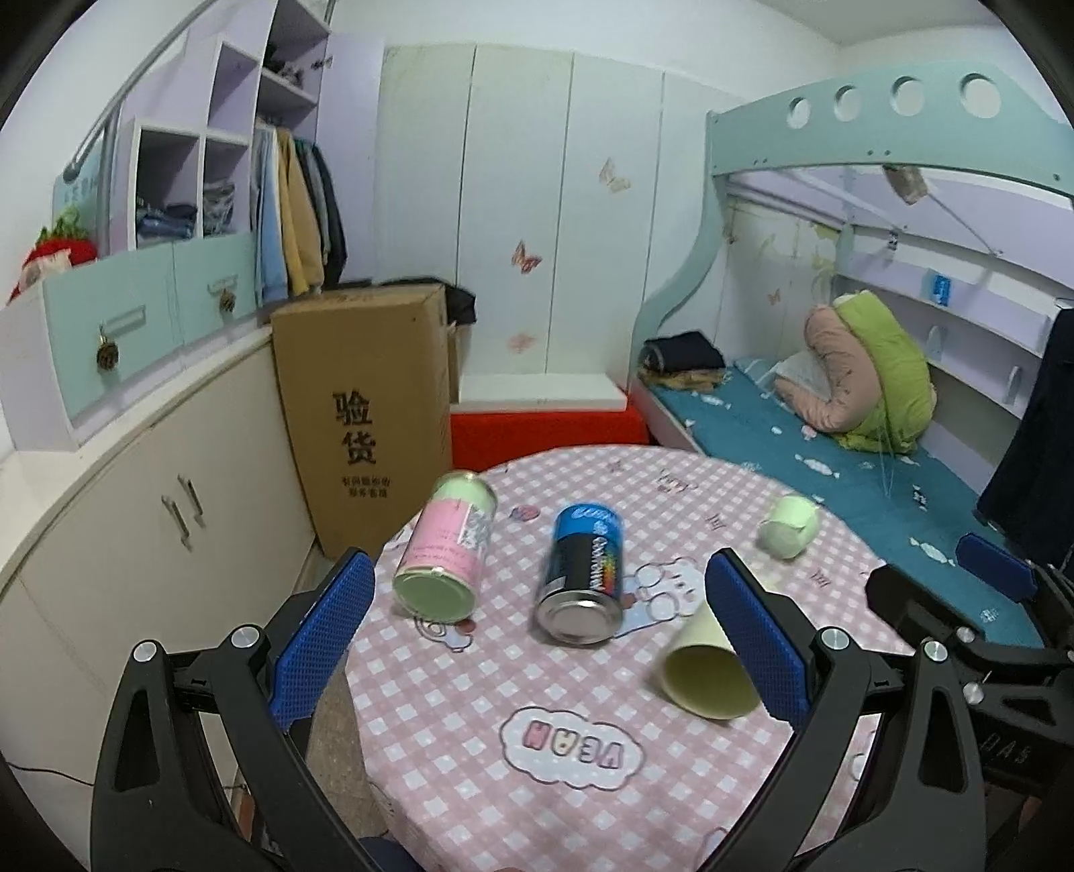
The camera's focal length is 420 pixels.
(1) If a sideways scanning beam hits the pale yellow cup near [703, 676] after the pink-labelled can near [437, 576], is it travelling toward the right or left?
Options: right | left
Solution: right
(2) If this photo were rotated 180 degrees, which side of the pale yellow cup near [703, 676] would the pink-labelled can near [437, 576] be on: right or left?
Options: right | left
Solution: right
